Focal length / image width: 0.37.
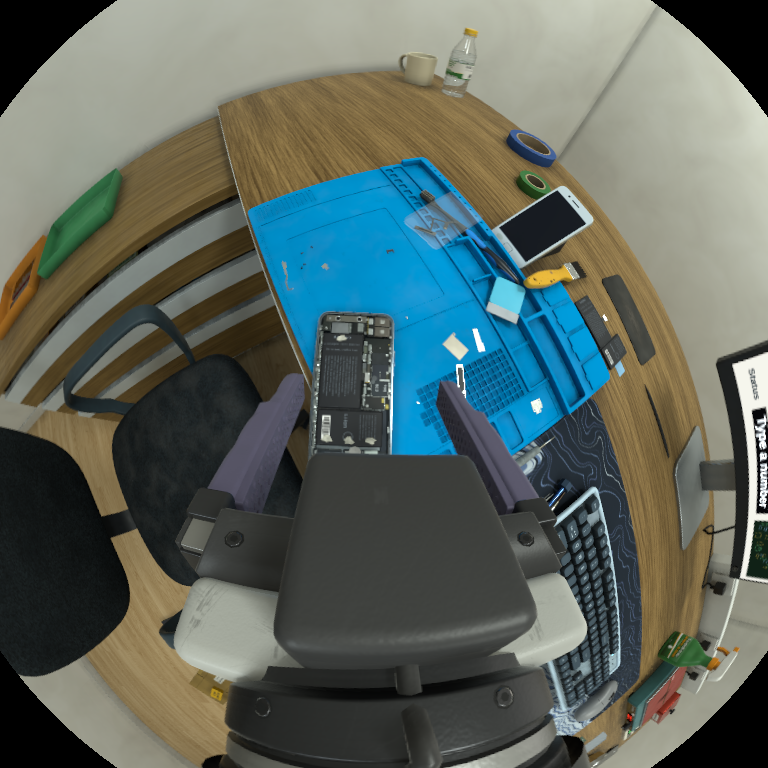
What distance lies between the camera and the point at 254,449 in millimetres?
94

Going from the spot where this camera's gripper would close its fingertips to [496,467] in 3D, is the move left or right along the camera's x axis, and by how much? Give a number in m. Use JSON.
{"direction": "right", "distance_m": 0.049}

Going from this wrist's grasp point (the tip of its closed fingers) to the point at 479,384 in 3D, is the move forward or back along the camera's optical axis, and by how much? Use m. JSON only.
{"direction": "forward", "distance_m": 0.110}

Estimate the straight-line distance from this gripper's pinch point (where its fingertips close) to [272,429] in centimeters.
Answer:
7.3

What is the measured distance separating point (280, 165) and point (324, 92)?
0.36 metres

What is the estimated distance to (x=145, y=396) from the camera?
0.51 metres

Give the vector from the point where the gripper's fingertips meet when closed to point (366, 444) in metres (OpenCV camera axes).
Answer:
(-0.008, 0.051, 0.081)

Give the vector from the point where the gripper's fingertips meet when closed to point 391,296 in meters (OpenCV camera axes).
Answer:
(0.015, -0.096, 0.121)

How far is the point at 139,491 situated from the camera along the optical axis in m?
0.46

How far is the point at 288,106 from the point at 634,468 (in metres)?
0.94

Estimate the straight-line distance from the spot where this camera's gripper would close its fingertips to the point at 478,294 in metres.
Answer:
0.20

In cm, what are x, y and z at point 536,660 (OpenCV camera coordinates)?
(2.8, 5.0, 2.8)

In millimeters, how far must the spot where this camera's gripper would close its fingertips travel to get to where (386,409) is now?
94

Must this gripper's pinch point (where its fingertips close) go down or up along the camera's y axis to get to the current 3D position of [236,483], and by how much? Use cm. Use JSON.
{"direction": "down", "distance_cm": 2.8}

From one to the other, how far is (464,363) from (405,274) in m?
0.12

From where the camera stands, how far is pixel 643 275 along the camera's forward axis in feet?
1.20

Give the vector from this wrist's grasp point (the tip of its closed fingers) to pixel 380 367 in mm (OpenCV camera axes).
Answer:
(4, -19, 97)

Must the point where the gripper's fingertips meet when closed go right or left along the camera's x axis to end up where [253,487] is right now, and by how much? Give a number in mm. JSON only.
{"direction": "left", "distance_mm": 35}

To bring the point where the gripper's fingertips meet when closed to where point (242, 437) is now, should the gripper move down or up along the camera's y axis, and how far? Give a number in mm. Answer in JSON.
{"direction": "down", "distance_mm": 17}

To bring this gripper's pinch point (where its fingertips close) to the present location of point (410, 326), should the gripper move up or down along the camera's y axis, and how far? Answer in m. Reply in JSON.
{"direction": "up", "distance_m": 0.062}
